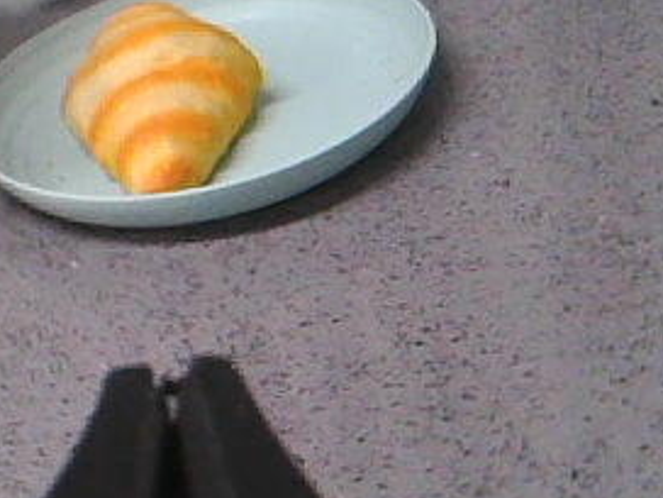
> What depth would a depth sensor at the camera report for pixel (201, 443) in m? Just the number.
0.096
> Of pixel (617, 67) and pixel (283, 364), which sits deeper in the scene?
pixel (617, 67)
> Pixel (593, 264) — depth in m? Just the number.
0.387
